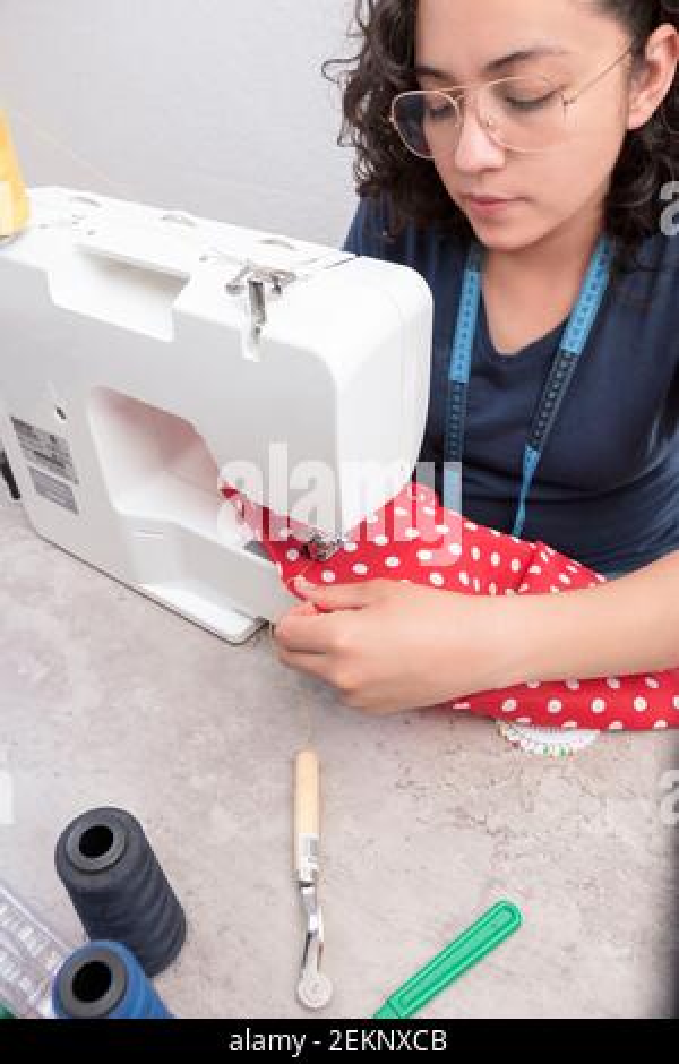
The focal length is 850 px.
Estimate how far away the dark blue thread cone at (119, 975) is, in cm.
42.9
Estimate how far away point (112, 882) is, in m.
0.500
